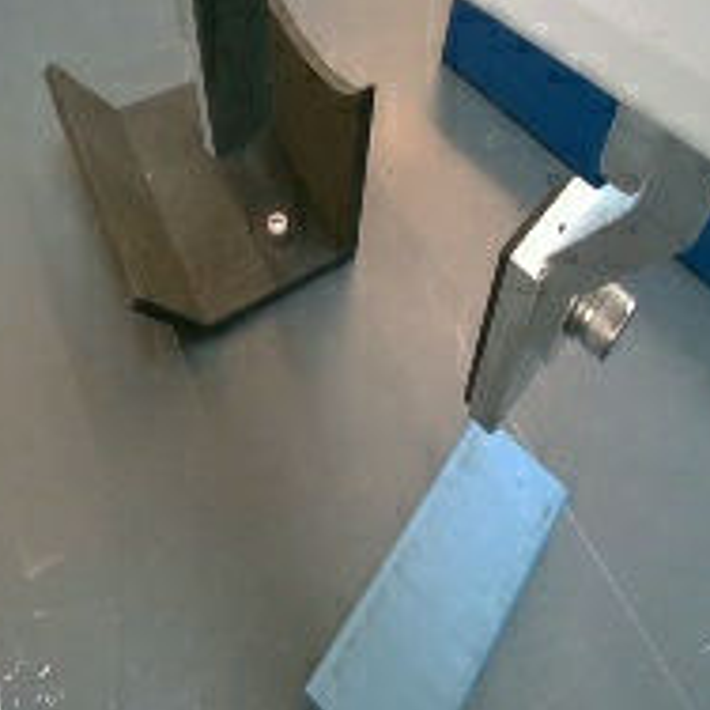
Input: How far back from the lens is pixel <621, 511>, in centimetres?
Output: Looks like 24.3 cm.
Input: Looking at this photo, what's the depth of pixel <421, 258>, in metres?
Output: I'd estimate 0.290 m.
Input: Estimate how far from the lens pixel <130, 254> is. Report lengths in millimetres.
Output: About 231 mm.
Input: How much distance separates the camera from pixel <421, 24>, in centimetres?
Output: About 37.3 cm from the camera.
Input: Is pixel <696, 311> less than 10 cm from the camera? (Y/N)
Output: N.
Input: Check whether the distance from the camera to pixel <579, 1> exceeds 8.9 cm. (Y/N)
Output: N.
